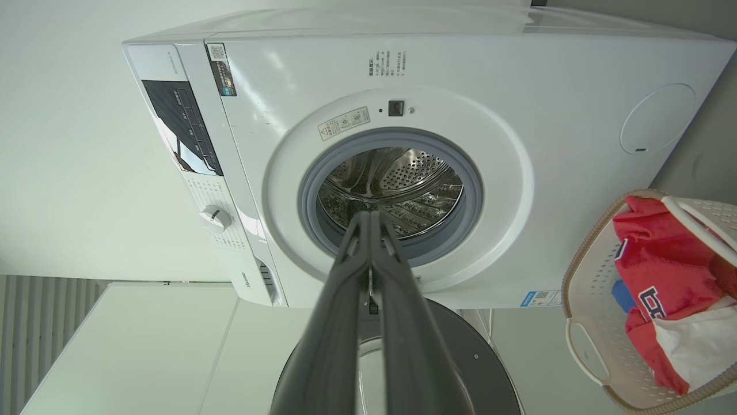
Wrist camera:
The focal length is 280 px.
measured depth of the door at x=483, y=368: 55.0 centimeters
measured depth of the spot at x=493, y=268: 61.1 centimeters
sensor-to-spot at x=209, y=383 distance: 115.0 centimeters
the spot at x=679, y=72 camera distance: 36.1 centimeters
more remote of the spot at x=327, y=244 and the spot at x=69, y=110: the spot at x=69, y=110
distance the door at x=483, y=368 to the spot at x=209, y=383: 113.7 centimeters
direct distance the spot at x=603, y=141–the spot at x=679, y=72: 12.1 centimeters
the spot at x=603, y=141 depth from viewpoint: 42.4 centimeters
